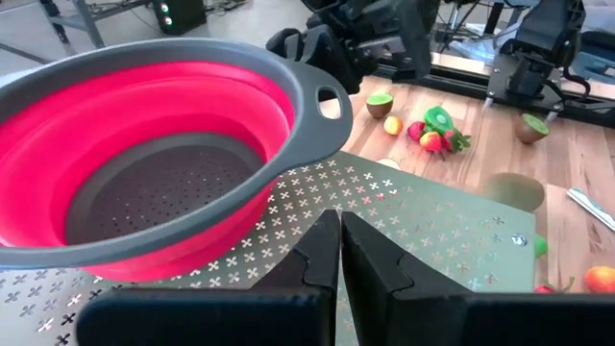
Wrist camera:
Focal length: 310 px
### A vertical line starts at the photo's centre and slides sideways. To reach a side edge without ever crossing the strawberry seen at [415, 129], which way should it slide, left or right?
left

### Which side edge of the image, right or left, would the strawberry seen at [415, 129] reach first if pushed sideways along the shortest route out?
right

